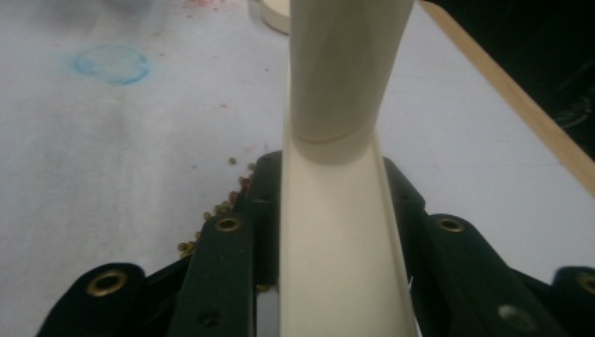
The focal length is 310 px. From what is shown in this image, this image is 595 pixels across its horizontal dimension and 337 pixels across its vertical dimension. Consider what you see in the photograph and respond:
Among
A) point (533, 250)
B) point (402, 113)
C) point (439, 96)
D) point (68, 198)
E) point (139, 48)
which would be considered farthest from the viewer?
point (439, 96)

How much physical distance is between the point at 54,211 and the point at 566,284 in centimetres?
19.2

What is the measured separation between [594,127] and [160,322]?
1931 mm

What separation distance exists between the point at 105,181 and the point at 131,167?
1.5cm

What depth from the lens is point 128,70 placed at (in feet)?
0.722

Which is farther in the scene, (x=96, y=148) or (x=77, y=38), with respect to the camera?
(x=77, y=38)

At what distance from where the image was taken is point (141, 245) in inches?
5.82

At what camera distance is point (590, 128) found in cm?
139.4

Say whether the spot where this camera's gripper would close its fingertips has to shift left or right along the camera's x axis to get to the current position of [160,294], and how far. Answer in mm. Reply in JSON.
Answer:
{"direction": "left", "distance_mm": 38}

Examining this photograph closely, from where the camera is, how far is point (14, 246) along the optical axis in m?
0.134

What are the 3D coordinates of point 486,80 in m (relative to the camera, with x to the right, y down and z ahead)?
(0.229, -0.106, 0.366)

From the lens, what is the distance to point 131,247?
14.6 cm

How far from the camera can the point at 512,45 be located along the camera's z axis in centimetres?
117.5

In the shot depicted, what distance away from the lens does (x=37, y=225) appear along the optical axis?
0.141 m

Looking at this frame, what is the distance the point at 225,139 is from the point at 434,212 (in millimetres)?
152

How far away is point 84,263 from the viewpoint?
13.7 centimetres

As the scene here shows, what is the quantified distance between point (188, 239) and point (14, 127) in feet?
0.391

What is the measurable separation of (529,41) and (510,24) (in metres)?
0.112

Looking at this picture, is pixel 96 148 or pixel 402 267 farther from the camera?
pixel 96 148

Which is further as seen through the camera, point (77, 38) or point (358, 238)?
point (77, 38)

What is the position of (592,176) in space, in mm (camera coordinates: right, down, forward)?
(316, 9, 324)

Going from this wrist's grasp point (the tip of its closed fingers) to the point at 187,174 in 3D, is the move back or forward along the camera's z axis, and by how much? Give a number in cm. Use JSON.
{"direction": "forward", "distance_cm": 6.6}

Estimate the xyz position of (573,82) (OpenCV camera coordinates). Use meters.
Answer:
(1.161, -0.362, 1.274)

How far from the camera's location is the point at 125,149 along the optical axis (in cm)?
17.9

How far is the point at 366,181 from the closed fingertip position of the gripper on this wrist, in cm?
3.0

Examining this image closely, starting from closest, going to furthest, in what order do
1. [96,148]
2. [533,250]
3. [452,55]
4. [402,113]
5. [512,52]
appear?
[96,148], [533,250], [402,113], [452,55], [512,52]

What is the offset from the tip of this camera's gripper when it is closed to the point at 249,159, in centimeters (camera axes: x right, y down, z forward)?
(-4.0, -1.2, 8.5)
